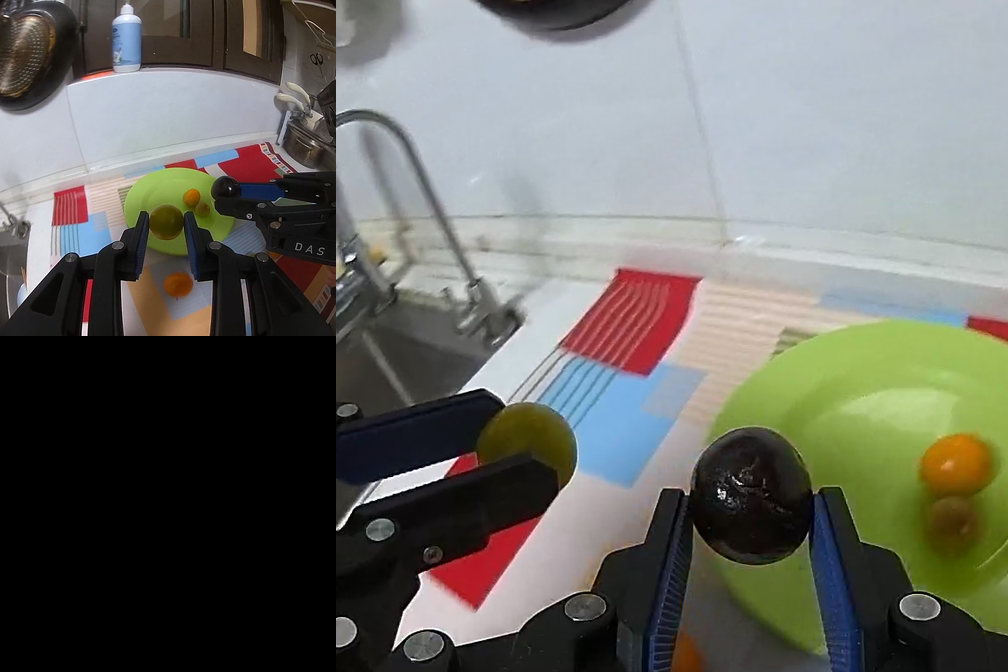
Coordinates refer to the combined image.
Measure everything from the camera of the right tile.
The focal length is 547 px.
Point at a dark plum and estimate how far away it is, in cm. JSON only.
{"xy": [752, 494], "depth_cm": 11.1}
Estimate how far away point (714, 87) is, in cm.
33.1
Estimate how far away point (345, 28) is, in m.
0.355
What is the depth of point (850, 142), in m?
0.321
